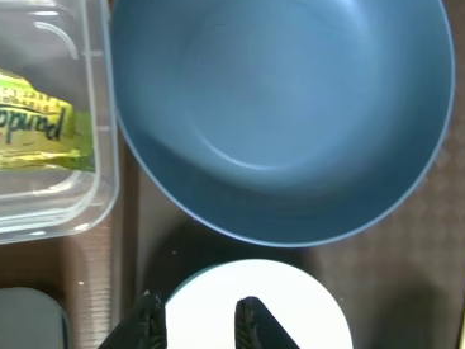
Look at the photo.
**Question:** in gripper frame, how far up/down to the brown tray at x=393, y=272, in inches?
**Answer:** 4.7 in down.

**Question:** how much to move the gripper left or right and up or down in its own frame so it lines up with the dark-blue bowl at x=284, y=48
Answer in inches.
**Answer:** 2.3 in right, then 1.0 in up.

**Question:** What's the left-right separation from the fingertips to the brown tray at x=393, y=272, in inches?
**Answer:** 5.4 in right.

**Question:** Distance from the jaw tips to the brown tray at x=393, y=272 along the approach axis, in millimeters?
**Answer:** About 159 mm.

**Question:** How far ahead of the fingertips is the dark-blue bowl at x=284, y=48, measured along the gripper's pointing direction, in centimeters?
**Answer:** About 21.3 cm.

